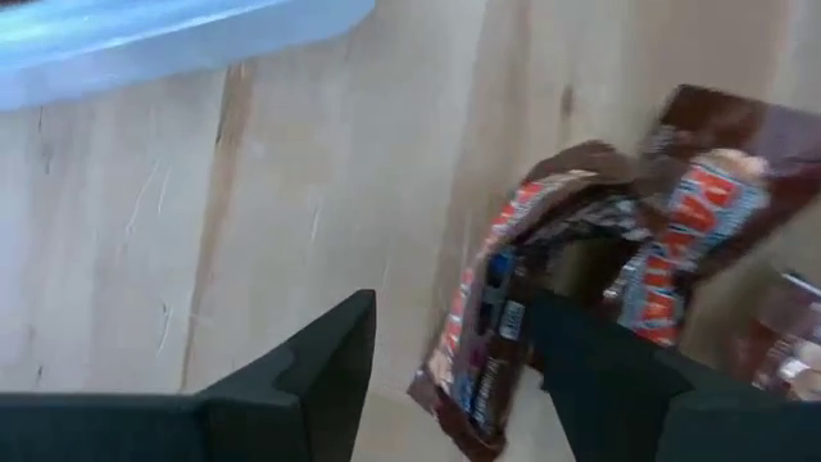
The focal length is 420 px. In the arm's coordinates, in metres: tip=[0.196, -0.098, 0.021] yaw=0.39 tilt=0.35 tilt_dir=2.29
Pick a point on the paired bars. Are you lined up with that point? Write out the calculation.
Paired bars: at (515, 308)
Spot straight below the gripper: (452, 308)
Gap right in the image ≈ 0.017 m
Gap up in the image ≈ 0.001 m
Image right, in the arm's axes = (cos(yaw), sin(yaw)) = (cos(0.39), sin(0.39)) = (0.925, 0.380)
Image up, in the arm's axes = (-sin(yaw), cos(yaw)) = (-0.380, 0.925)
Move = gap right × image right + gap up × image up = 0.017 × (0.925, 0.380) + 0.001 × (-0.380, 0.925) = (0.015, 0.007) m
Target = tip + move = (0.196, -0.098) + (0.015, 0.007) = (0.211, -0.091) m
Distance to move = √(0.015² + 0.007²) = 0.017 m
Lined up (within 0.02 m)? 0.017 < 0.02, so yes
